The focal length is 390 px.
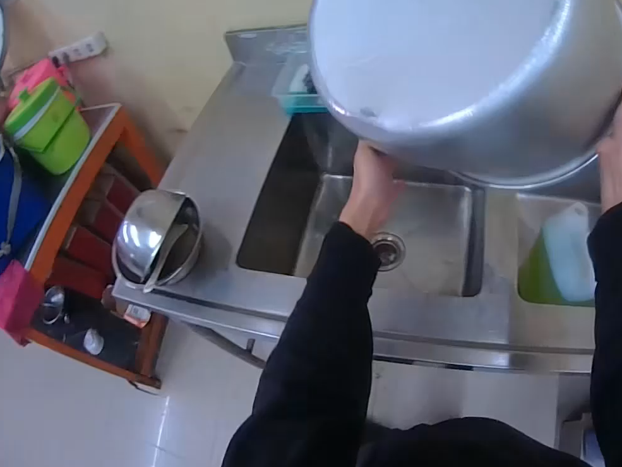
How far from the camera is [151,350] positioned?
1.510 metres

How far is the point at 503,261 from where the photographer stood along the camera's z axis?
0.601 metres

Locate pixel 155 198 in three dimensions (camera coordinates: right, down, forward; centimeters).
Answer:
(-29.8, -6.4, 69.6)

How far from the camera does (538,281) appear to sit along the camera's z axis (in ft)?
2.318

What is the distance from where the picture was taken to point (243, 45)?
96.8 cm

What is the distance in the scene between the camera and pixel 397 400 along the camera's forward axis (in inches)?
51.30

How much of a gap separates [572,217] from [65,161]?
1.329 meters

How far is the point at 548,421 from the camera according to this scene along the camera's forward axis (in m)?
1.003

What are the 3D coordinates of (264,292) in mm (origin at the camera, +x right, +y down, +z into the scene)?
(-91, 111, 737)

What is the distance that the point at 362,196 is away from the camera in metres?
0.412

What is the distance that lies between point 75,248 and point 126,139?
55.9cm

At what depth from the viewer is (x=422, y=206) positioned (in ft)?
3.321

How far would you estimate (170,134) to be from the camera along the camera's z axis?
1.536 metres

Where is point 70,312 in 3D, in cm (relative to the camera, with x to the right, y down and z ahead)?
(-121.2, 37.4, 163.5)
